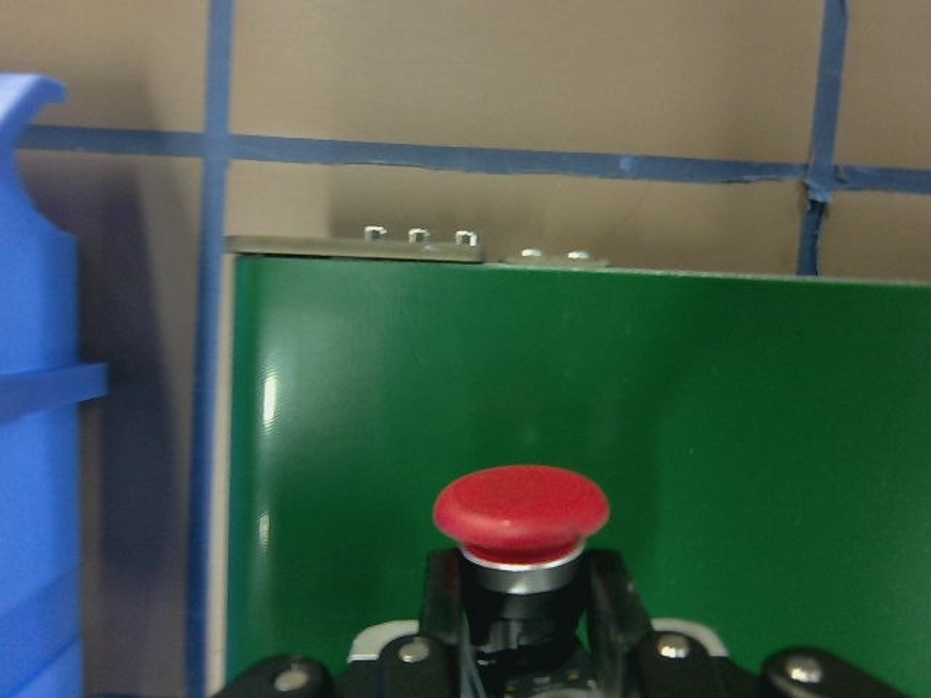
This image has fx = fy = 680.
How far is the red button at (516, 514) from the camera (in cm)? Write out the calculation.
Actual size ≈ 3.7 cm
Endpoints: (434, 514), (607, 514)
Size in pixels = 607 - 434 = 173 px
Depth = focal length * actual size / size in pixels = 680 * 3.7 / 173 = 14.5 cm
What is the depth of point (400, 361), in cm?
21.1
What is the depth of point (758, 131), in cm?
26.9
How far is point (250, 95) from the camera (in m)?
0.269
